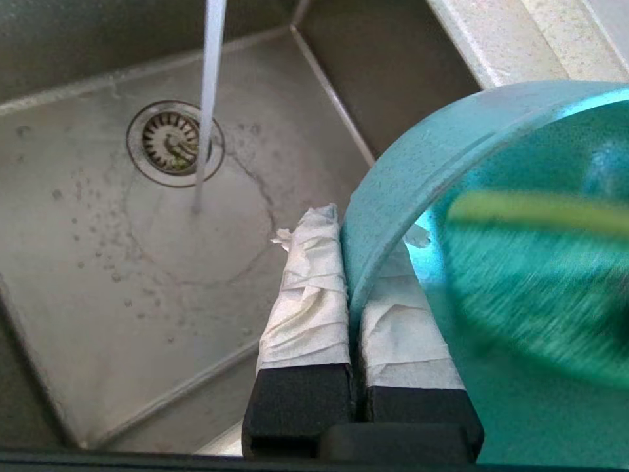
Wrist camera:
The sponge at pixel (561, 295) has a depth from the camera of 178 millimeters.
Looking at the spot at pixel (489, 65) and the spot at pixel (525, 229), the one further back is the spot at pixel (489, 65).
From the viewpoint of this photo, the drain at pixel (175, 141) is 531 millimeters away.
